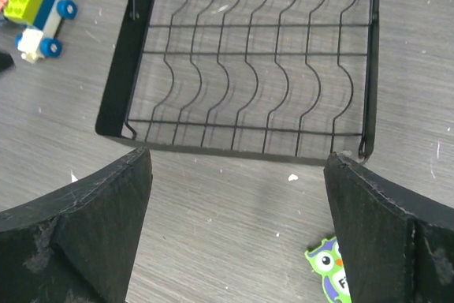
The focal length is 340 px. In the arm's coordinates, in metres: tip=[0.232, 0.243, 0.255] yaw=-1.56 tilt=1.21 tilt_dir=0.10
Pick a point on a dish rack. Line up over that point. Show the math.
Dish rack: pixel (242, 78)
Spot straight below the gripper: (293, 203)
Error right in the picture ≈ -0.051 m
Error up in the picture ≈ 0.146 m
Picture right, in the arm's axes = (cos(yaw), sin(yaw)) = (cos(-1.56), sin(-1.56)) = (0.011, -1.000)
Picture up, in the arm's axes = (-sin(yaw), cos(yaw)) = (1.000, 0.011)
Move = error right * picture right + error up * picture up = -0.051 * (0.011, -1.000) + 0.146 * (1.000, 0.011) = (0.145, 0.053) m
Target = tip + move = (0.232, 0.243) + (0.145, 0.053) = (0.377, 0.296) m
Distance to move = sqrt(0.145^2 + 0.053^2) = 0.154 m
Lined up before moving (within 0.02 m)? 0.154 >= 0.02, so no
